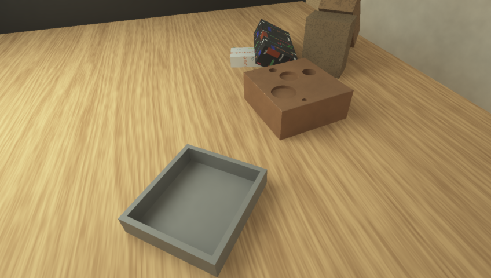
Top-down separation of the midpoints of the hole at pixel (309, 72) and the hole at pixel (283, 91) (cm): 7.5
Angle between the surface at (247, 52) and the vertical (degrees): 90
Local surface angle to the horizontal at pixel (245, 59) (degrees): 90
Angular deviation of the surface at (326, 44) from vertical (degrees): 0
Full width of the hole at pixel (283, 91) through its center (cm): 3.7
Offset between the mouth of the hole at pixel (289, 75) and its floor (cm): 0.5
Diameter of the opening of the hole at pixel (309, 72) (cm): 2.2
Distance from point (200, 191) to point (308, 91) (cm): 20.6
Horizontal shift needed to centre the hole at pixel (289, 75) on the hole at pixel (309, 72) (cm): 3.5
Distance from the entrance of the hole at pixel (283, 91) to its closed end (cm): 0.5
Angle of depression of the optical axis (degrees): 41
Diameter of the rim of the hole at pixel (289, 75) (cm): 3.0
